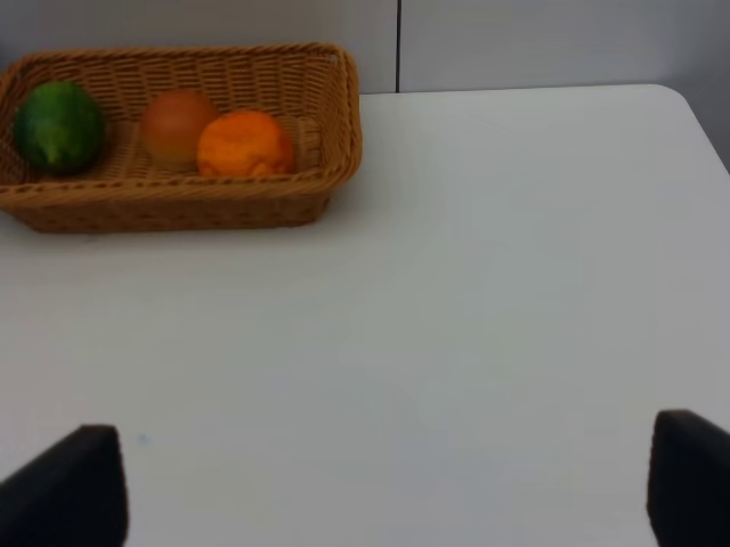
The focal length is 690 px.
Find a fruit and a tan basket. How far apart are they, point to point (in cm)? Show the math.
Fruit: pixel (59, 131), depth ≈ 53.5 cm
Tan basket: pixel (302, 84), depth ≈ 62.0 cm
Offset in the image plane ≈ 18.9 cm
Depth offset = 62.0 - 53.5 = 8.5 cm
Total distance = √(offset in the image plane² + depth offset²) = √(18.9² + 8.5²) = 20.7 cm
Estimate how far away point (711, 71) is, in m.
0.67
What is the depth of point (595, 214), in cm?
54.8
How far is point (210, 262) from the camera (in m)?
0.52
